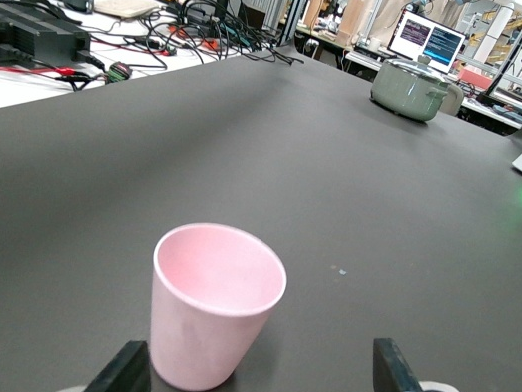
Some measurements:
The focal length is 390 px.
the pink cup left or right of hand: left
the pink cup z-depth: 0.26 m
